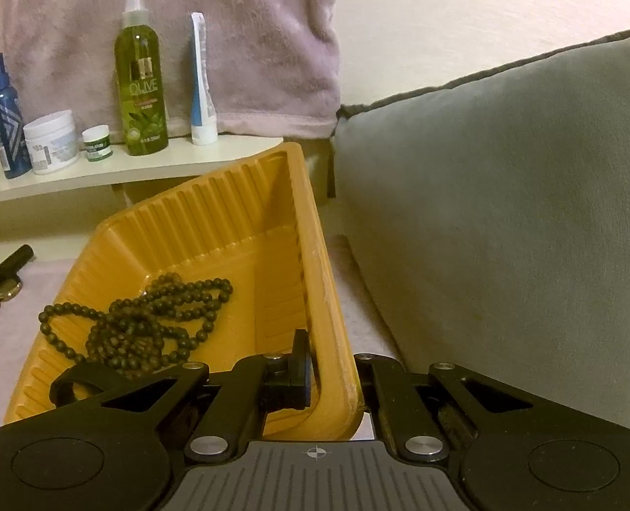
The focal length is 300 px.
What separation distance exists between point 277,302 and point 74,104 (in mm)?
310

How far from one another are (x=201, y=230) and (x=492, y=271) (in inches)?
8.77

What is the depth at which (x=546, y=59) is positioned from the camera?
125 mm

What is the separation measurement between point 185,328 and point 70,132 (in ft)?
0.81

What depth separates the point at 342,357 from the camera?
9.5cm

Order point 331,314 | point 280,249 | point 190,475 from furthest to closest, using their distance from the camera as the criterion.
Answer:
point 280,249
point 331,314
point 190,475

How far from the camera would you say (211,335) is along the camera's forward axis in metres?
0.20

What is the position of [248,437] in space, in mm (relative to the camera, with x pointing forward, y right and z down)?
(63, -14, 40)

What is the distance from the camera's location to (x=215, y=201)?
25.6cm

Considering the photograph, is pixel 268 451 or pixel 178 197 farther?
pixel 178 197

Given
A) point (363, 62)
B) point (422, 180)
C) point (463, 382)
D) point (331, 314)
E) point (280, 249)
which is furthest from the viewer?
point (363, 62)

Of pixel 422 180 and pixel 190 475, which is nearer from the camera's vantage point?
pixel 190 475

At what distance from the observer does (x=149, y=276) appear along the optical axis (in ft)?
0.90

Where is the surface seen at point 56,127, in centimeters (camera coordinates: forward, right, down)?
(23.3, -26.0, -12.6)

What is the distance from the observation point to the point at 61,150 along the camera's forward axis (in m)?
0.25

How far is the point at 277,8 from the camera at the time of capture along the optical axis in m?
0.24

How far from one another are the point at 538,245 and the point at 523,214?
18 mm

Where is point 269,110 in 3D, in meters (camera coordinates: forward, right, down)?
(0.301, -0.045, -0.144)

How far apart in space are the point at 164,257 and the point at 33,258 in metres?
0.20

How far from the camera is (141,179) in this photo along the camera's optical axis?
25.9 centimetres

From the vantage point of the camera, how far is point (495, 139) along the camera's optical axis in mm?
149

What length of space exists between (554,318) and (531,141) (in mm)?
87

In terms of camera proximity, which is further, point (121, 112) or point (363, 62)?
point (363, 62)
